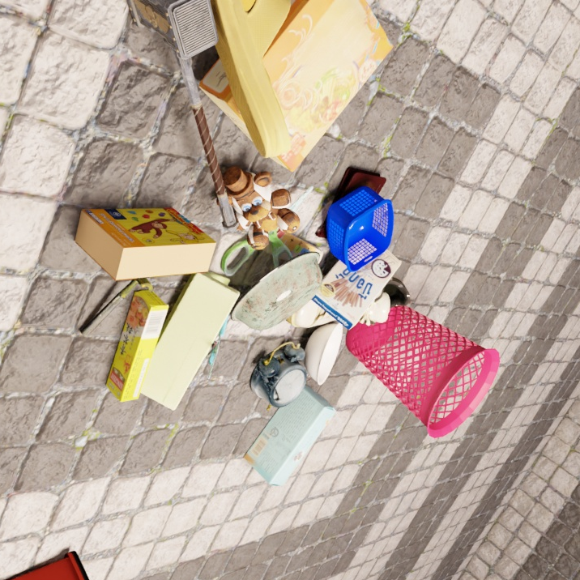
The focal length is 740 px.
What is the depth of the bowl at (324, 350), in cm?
125.7
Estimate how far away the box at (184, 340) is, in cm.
100.5
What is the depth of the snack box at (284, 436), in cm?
132.3
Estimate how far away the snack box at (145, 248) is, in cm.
84.3
